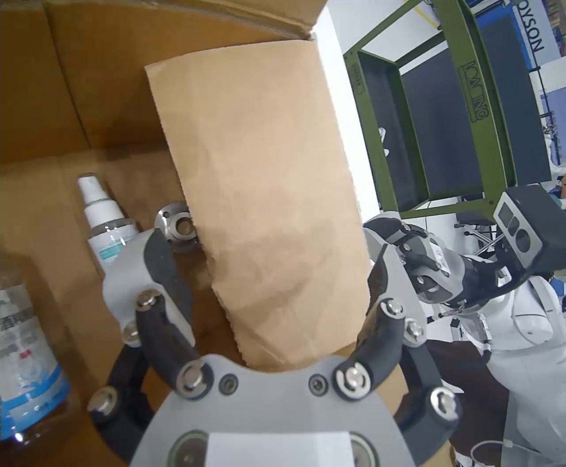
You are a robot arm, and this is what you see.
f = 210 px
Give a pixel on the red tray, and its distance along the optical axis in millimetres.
I can't tell, because I don't see any red tray.
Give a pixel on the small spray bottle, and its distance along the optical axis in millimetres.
(104, 216), 174 mm
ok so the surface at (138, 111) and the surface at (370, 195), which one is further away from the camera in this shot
The surface at (370, 195).
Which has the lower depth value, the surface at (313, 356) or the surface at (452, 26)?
The surface at (313, 356).
